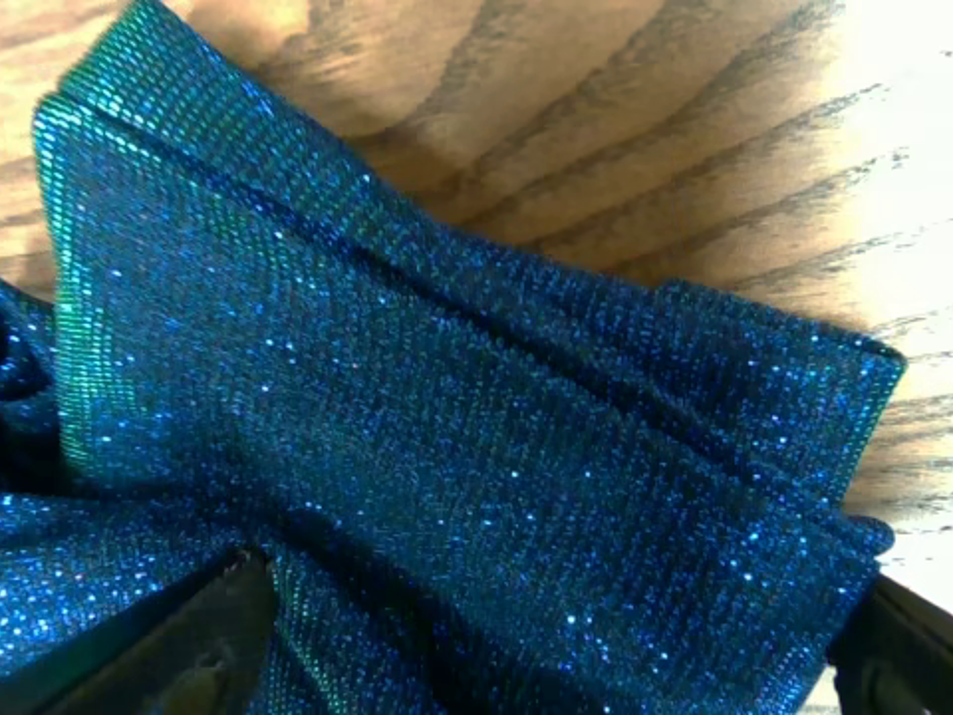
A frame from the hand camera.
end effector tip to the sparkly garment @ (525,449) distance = 0.8 inches
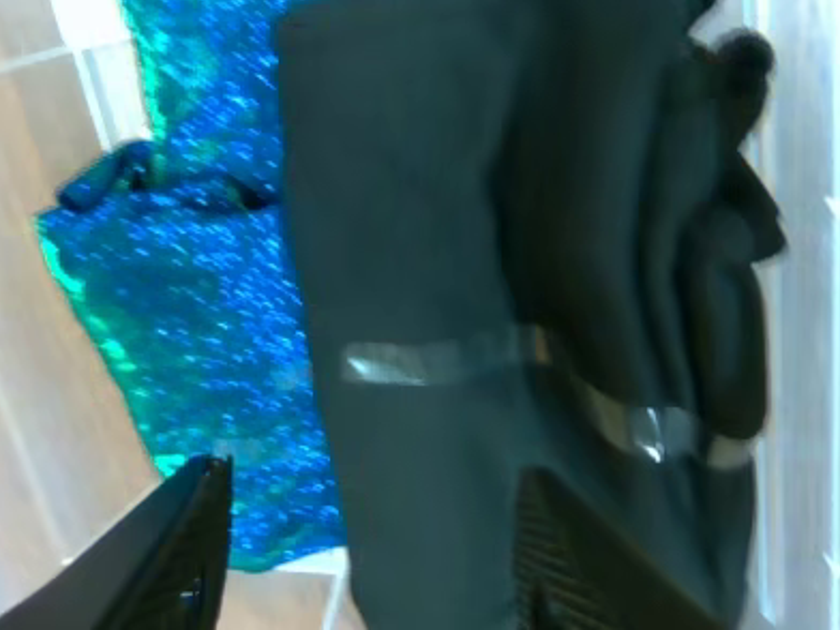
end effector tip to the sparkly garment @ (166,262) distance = 6.2 inches
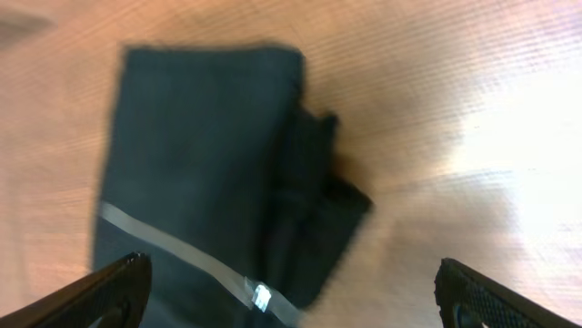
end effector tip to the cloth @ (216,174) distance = 2.9 inches
